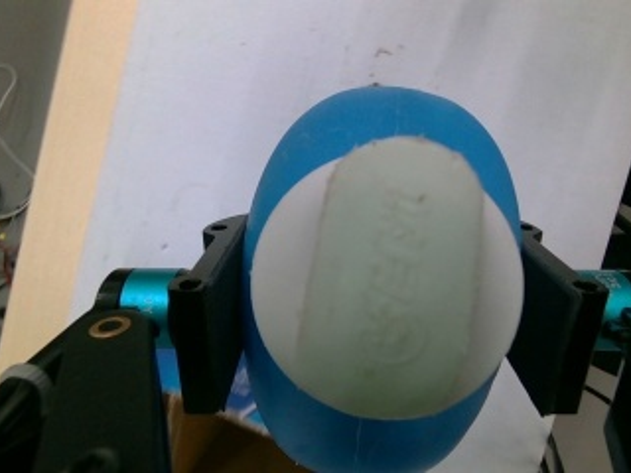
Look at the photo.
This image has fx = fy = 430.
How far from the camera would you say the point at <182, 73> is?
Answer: Approximately 443 millimetres.
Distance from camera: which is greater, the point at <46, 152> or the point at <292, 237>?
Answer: I'd go with the point at <46, 152>.
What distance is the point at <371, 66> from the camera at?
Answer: The camera is 412 millimetres from the point at <371, 66>.
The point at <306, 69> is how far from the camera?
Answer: Estimated at 422 millimetres.
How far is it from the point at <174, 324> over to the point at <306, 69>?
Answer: Roughly 389 millimetres.
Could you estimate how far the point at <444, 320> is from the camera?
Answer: Close to 63 millimetres.
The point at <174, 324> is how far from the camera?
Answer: About 78 millimetres from the camera.
